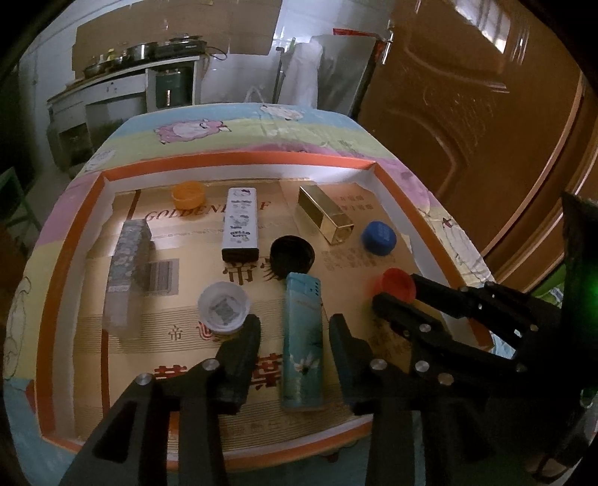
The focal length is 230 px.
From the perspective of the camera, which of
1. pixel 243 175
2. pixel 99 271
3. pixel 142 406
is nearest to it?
pixel 142 406

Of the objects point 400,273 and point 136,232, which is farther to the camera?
point 400,273

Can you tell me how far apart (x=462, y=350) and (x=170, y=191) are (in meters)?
0.25

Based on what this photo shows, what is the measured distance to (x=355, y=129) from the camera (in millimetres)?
429

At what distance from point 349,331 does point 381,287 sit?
0.06 meters

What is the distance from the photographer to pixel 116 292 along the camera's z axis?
4.04 inches

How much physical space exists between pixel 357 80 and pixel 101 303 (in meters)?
1.41

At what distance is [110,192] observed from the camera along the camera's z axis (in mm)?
165

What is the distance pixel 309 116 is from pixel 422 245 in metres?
0.38

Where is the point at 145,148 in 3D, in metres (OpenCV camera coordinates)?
(-0.215, -0.162, 0.246)

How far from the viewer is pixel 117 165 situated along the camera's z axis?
0.21m

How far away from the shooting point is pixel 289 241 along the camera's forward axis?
0.510ft

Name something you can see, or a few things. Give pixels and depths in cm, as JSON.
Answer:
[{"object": "teal lighter", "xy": [302, 343], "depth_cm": 11.8}]

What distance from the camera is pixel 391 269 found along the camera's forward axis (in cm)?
15.9

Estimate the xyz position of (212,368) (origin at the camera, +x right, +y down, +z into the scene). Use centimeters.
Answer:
(-3.1, 4.0, 7.5)

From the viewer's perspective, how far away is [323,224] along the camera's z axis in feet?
0.59

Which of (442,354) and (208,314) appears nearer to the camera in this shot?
(442,354)

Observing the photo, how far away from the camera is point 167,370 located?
0.339ft
